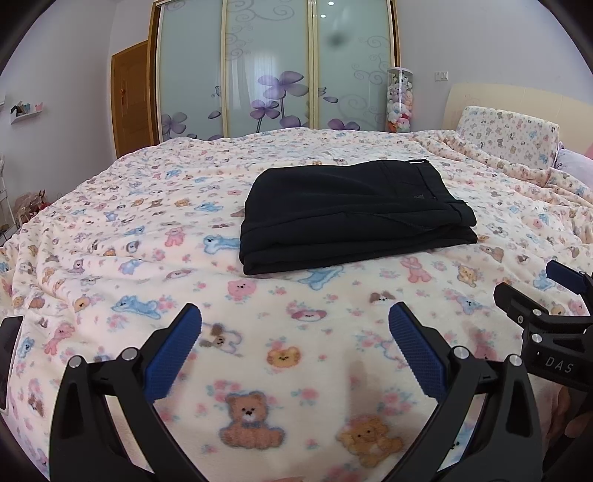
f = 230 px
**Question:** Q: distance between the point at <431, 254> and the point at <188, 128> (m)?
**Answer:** ~2.418 m

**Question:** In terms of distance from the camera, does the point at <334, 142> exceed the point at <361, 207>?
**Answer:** yes

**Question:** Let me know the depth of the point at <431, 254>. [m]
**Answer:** ~0.237 m

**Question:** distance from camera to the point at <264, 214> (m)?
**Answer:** ~0.270 m

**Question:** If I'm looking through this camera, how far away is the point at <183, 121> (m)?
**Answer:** ~1.892 m

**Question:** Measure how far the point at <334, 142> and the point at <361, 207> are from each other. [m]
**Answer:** ~0.867 m

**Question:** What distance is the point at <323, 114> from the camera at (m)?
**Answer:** ~2.008 m

